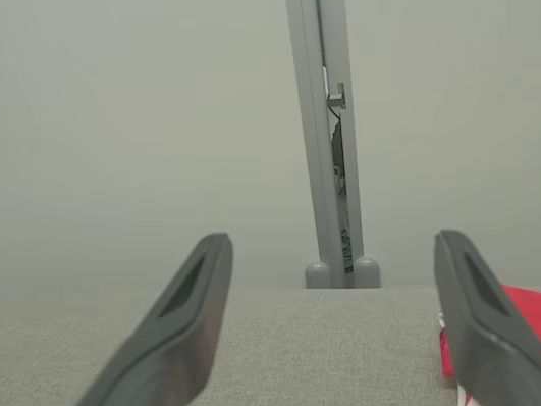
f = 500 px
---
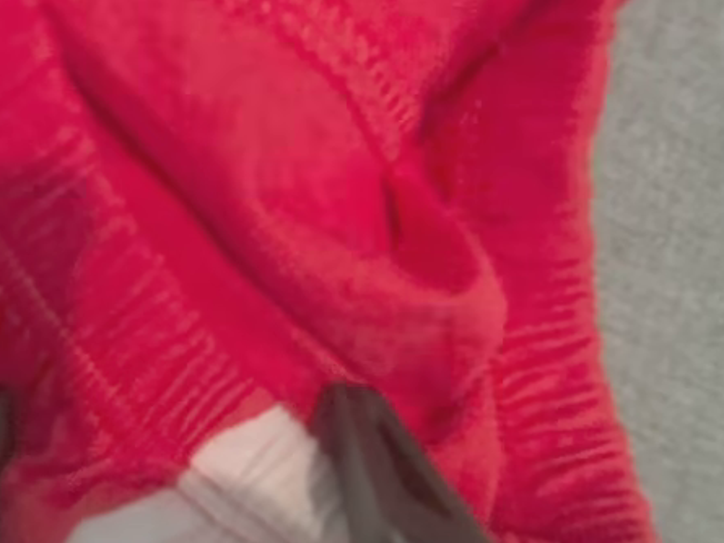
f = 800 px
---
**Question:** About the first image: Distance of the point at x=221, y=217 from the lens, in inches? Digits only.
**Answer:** 29.6

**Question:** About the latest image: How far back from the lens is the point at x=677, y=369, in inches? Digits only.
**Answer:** 5.4

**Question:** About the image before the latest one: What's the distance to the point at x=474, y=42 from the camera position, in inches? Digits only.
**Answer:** 23.1

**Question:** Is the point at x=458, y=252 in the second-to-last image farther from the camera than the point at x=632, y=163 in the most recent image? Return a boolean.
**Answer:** False

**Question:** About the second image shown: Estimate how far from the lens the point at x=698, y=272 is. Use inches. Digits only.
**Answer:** 5.6

